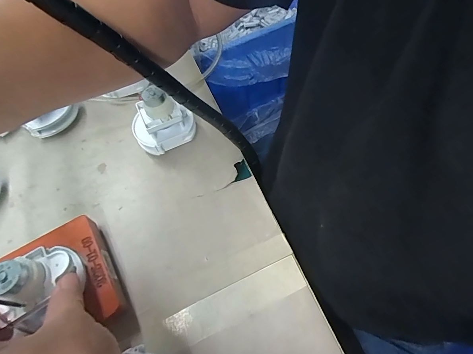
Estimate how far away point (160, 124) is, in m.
0.319
